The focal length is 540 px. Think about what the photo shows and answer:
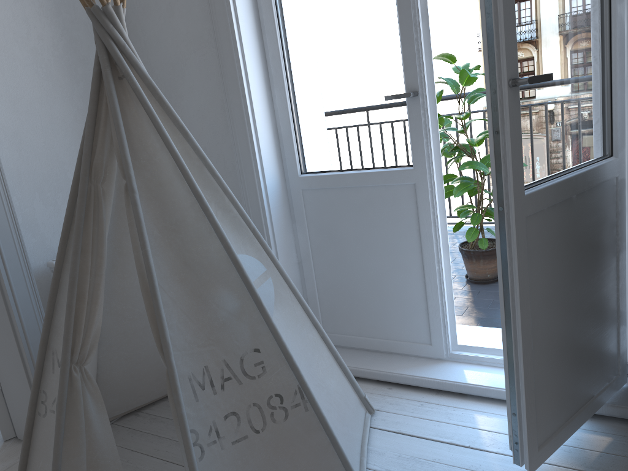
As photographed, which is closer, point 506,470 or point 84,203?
point 84,203

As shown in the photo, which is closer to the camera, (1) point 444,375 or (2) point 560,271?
(2) point 560,271

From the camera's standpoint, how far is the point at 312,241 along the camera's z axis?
2312 mm

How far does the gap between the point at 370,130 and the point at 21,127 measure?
4.17 ft

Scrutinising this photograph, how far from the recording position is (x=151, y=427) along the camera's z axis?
208 centimetres

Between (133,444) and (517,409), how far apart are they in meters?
1.36

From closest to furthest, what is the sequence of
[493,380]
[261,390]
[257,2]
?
[261,390], [493,380], [257,2]

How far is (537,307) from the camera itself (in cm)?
140

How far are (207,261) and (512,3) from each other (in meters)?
0.98

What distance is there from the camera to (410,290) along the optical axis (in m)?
2.14

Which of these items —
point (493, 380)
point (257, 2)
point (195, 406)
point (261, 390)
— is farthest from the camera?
point (257, 2)

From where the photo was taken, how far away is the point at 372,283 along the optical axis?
7.27 ft

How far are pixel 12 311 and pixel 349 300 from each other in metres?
1.27

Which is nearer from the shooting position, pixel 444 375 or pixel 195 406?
pixel 195 406

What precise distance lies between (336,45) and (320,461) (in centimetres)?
143

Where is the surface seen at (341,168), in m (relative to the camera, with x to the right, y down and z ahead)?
(0.11, -0.28, 2.15)

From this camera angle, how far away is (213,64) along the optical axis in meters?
2.16

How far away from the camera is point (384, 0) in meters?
1.88

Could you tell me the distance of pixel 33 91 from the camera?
2.00m

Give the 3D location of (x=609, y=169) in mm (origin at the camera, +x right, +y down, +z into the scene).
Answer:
(848, -202, 1561)

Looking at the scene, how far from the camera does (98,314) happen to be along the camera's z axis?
1.46 metres

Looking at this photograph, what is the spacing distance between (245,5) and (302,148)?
0.58 m

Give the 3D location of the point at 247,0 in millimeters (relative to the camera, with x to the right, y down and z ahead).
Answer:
(-254, -913, 2073)
